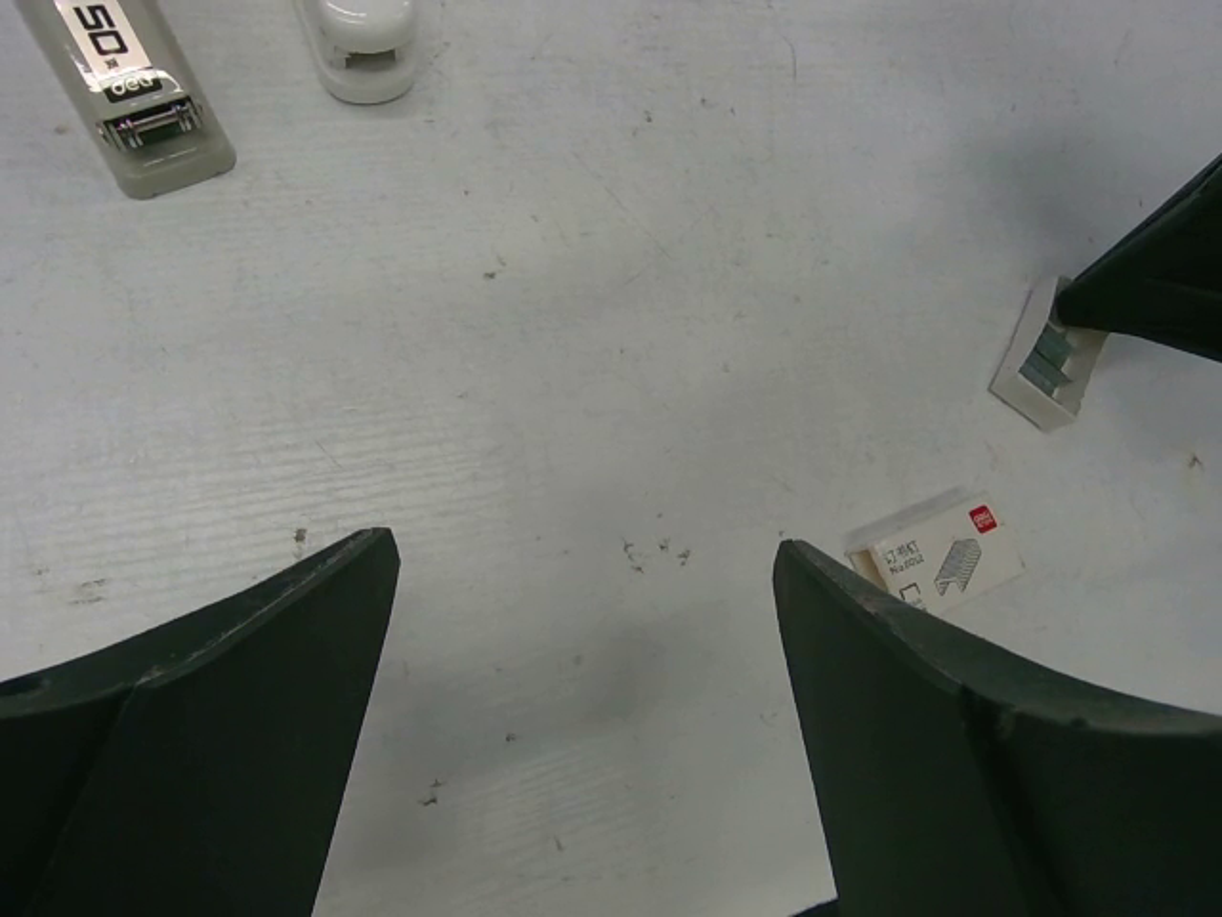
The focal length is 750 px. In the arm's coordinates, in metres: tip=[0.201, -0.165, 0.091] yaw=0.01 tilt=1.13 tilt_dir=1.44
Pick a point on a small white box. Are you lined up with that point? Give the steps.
Small white box: pixel (948, 549)
Spot straight below the gripper: (515, 580)
Offset right in the picture ≈ 0.139 m
Offset up in the picture ≈ 0.014 m
Picture right, in the arm's axes = (cos(yaw), sin(yaw)) = (cos(0.01), sin(0.01)) = (1.000, 0.010)
Picture up, in the arm's axes = (-sin(yaw), cos(yaw)) = (-0.010, 1.000)
Move = offset right × picture right + offset up × picture up = 0.139 × (1.000, 0.010) + 0.014 × (-0.010, 1.000) = (0.139, 0.015) m
Goal = tip + move = (0.201, -0.165) + (0.139, 0.015) = (0.340, -0.150) m
Distance to move = √(0.139² + 0.015²) = 0.140 m
Lined up (within 0.02 m)? 0.140 ≥ 0.02, so no
